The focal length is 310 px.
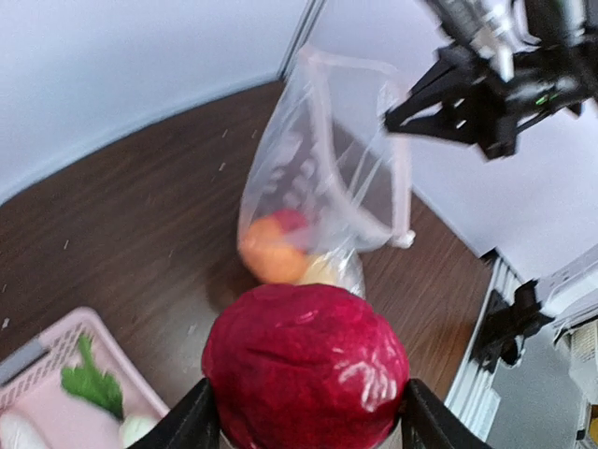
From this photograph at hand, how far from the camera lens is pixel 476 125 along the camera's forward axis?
0.719 feet

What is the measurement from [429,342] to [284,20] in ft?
2.385

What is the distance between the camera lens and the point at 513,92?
18.3 cm

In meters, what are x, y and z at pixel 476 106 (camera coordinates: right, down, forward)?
(0.132, -0.099, 0.207)

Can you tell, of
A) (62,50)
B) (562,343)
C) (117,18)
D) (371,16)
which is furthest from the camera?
(562,343)

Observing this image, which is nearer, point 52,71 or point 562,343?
point 52,71

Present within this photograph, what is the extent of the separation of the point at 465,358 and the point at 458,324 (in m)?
0.068

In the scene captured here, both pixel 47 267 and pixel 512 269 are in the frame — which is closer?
pixel 47 267

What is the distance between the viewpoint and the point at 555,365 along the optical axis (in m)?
0.581

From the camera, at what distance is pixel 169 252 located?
0.403 meters

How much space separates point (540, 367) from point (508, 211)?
15.02 inches

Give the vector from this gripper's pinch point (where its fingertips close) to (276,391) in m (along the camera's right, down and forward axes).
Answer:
(-0.009, -0.012, -0.019)

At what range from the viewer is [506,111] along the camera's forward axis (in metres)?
0.180

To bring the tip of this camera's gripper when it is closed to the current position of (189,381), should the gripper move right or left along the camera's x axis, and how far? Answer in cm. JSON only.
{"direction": "left", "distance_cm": 14.1}

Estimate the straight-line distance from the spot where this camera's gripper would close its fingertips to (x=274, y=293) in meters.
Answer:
0.037

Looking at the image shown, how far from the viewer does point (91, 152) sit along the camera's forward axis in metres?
0.430

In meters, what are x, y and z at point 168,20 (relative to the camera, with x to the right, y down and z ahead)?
(-0.221, -0.341, 0.390)

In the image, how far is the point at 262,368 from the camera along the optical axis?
78 millimetres

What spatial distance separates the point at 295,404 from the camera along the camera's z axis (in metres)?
0.073

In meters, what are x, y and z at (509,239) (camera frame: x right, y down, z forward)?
(0.491, 0.014, 0.655)

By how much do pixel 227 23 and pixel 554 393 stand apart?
1087 millimetres

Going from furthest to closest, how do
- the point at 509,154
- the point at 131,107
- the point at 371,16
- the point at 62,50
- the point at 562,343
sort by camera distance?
1. the point at 562,343
2. the point at 371,16
3. the point at 131,107
4. the point at 62,50
5. the point at 509,154

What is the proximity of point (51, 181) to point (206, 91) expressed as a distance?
1.199ft

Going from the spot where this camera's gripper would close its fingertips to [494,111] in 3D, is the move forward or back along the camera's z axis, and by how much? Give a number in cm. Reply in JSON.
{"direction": "forward", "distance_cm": 9.8}

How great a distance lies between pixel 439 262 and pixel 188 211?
1.563 ft

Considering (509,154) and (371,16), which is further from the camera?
(371,16)

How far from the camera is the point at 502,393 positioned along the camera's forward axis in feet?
1.575
